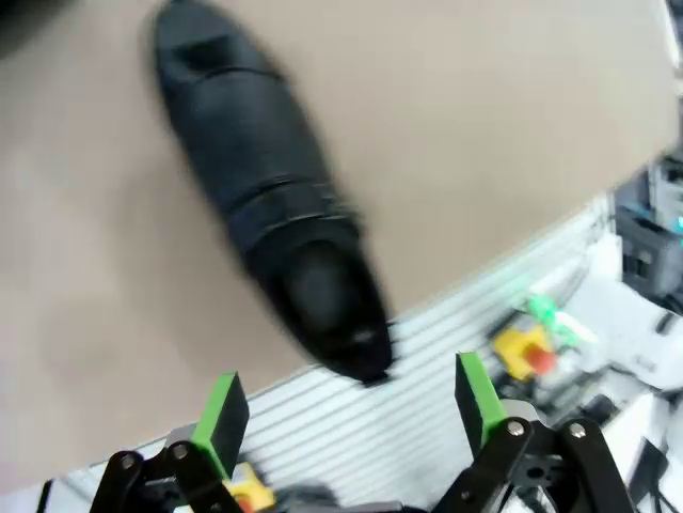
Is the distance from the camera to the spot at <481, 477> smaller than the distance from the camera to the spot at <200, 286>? Yes
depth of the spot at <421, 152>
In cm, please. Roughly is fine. 30 centimetres
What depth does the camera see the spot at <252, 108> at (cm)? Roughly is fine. 20 centimetres
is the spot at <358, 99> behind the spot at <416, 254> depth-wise No
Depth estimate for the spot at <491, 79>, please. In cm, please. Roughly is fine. 29 centimetres
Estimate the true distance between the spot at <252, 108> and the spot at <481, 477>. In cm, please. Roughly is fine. 20 centimetres
